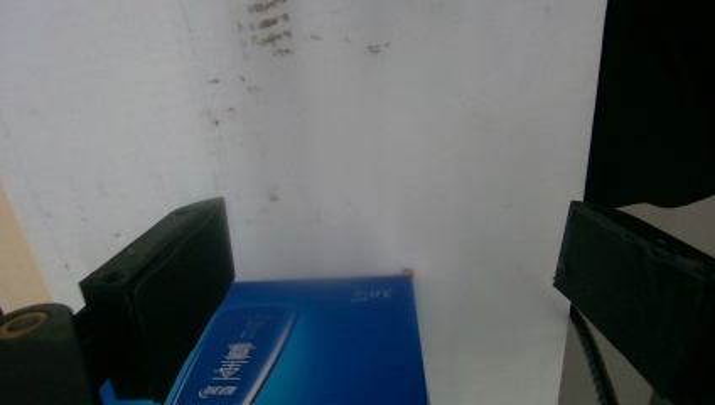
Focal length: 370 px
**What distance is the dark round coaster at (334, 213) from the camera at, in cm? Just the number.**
not found

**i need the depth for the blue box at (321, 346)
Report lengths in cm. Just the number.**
25.1

